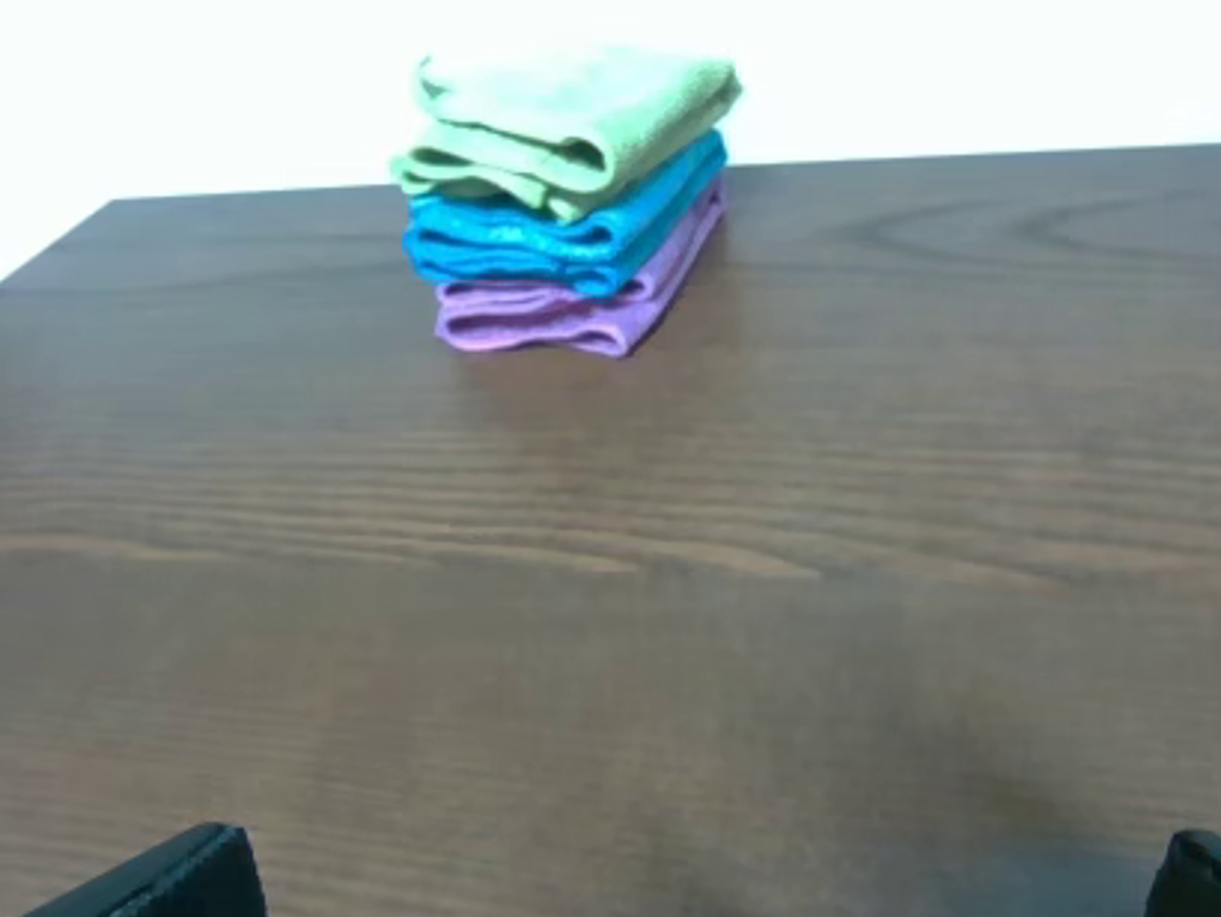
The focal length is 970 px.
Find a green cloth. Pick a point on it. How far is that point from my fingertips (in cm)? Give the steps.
Where the fingertips would meet: at (685, 880), depth ≈ 9.5 cm
Green cloth: at (558, 123), depth ≈ 40.2 cm
Ahead = object depth - fingertip depth = 40.2 - 9.5 = 30.7 cm
Right of the fingertips ≈ -5.6 cm
Down from the fingertips ≈ -20.6 cm
Total distance = √(ahead² + right² + down²) = √(30.7² + (-5.6)² + (-20.6)²) = 37.4 cm
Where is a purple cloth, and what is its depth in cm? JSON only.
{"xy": [498, 314], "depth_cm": 44.7}
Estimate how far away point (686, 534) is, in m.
0.347
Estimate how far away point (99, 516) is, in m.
0.398
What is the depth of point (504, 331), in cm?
45.2
